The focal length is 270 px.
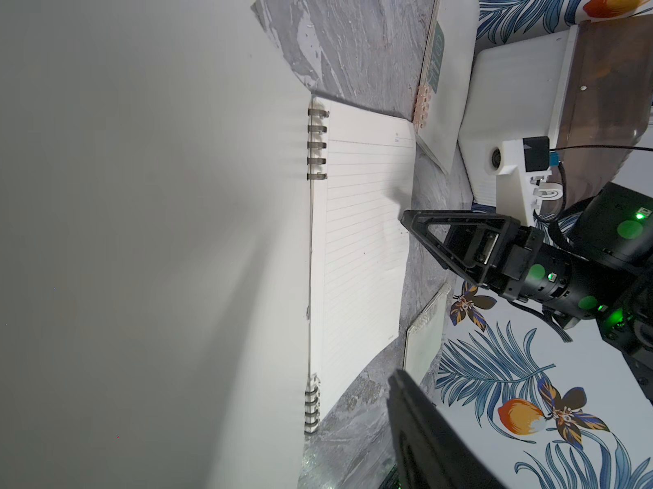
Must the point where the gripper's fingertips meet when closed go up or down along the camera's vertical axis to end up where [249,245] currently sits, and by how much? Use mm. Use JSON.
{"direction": "up", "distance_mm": 46}

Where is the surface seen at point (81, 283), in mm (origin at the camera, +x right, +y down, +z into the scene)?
(-94, 14, 103)

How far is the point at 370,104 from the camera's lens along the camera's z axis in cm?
23.7

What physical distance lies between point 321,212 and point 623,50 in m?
0.492

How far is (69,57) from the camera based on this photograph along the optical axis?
0.087 m

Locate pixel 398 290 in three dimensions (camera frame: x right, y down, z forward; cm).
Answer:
(9.6, 5.6, 37.0)

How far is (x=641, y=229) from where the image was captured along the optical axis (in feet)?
0.837

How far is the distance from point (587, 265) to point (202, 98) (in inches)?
14.62

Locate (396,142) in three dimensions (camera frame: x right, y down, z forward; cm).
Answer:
(7.4, -10.3, 29.0)

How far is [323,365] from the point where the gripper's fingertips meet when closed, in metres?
0.166

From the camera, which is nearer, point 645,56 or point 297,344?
point 297,344

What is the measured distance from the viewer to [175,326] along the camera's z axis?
5.40 inches

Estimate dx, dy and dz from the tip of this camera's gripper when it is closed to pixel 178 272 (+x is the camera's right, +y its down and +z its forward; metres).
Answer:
(-0.071, -0.033, 0.035)

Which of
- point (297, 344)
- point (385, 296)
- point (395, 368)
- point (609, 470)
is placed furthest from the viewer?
point (609, 470)

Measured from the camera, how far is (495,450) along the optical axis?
690mm

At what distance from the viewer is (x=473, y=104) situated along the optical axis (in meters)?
0.455

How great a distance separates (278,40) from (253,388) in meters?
0.206

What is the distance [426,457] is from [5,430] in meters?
0.139

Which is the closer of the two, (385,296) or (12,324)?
(12,324)

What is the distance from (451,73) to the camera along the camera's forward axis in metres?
0.380

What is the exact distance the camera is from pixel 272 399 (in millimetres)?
207

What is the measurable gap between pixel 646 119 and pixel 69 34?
1.841 feet

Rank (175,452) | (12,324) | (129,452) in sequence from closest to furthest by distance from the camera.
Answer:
(12,324) < (129,452) < (175,452)

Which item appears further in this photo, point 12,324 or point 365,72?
point 365,72

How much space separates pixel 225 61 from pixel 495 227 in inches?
10.53

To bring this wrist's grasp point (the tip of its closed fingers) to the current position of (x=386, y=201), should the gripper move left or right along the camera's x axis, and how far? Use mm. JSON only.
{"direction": "right", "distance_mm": 66}

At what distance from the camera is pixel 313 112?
0.183 m
